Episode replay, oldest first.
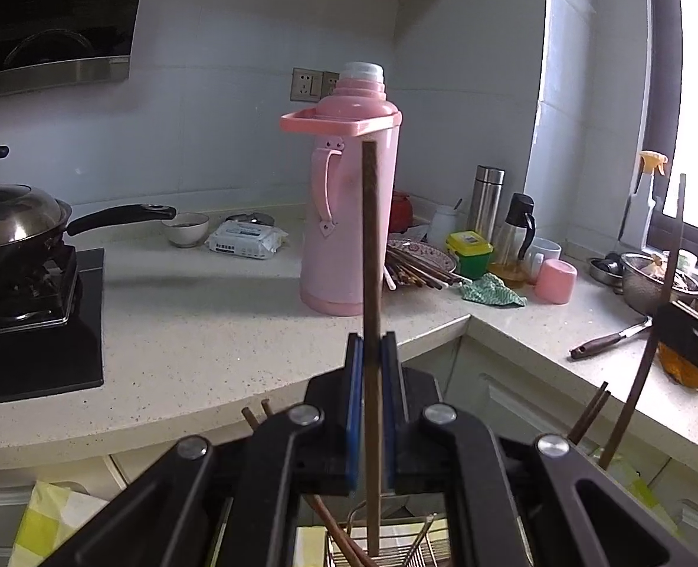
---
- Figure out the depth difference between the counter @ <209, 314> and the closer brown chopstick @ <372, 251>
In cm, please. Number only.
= 40.3
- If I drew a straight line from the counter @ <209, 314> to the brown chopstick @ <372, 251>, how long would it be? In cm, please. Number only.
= 46.4
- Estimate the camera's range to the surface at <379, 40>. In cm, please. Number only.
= 90.9
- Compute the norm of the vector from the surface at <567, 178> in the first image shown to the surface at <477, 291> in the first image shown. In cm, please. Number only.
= 50.2
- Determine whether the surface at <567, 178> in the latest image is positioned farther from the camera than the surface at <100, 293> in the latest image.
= yes
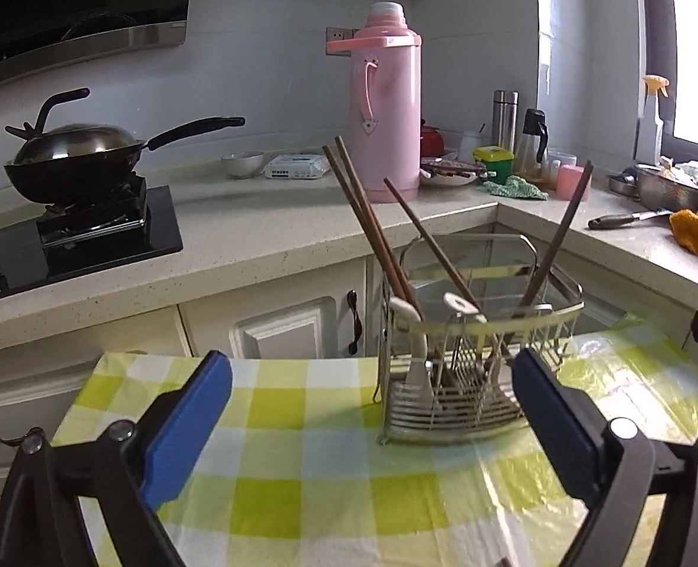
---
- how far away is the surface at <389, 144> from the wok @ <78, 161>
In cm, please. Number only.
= 53.3
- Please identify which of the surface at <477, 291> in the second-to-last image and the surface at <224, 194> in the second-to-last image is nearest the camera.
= surface at <477, 291> in the second-to-last image
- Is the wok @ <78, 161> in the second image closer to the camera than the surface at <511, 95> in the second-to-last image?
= yes
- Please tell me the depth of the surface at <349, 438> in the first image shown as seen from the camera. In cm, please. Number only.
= 7.9
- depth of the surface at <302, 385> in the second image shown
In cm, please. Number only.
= 38.4
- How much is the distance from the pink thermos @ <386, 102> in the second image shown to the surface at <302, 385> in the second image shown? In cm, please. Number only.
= 46.5
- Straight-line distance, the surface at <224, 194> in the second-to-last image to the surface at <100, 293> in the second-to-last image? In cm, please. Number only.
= 45.0
